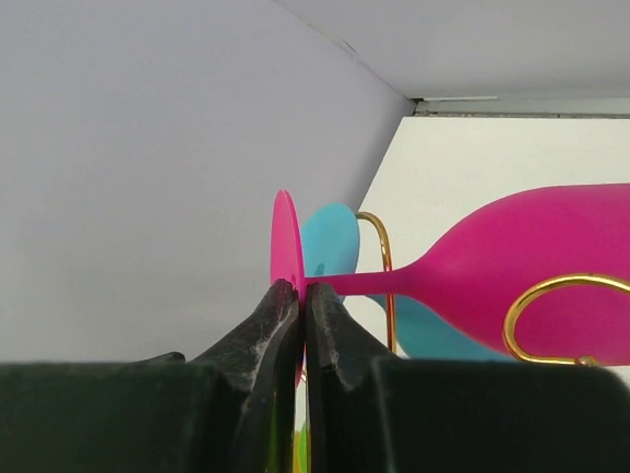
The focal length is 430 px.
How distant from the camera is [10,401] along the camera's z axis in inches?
1.21

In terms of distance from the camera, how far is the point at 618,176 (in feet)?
1.518

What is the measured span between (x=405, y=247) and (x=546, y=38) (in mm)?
339

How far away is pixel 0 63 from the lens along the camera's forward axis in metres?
0.546

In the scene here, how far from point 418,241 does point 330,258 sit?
464 mm

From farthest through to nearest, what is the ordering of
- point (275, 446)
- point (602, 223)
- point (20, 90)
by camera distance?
point (20, 90)
point (602, 223)
point (275, 446)

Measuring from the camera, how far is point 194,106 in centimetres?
67.5

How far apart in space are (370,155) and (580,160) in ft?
1.347

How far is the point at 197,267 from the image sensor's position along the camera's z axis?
2.467 ft

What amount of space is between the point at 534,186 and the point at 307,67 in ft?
1.388

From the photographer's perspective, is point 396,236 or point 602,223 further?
point 396,236

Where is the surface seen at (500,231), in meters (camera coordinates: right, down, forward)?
(0.071, -0.002, 0.165)

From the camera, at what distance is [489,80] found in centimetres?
62.8

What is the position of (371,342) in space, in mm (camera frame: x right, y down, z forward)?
(12, 22, 88)

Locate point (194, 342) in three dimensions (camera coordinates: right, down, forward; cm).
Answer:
(-22.2, 19.6, 79.1)

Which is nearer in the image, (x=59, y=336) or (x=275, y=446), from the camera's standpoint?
(x=275, y=446)

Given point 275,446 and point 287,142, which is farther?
point 287,142

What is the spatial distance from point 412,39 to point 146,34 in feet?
1.268

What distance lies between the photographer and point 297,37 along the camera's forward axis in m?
0.718

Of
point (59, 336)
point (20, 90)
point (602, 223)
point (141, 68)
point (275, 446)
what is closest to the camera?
point (275, 446)

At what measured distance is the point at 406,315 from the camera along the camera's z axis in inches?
10.42

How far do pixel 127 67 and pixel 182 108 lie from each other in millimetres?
96

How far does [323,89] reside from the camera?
768 millimetres
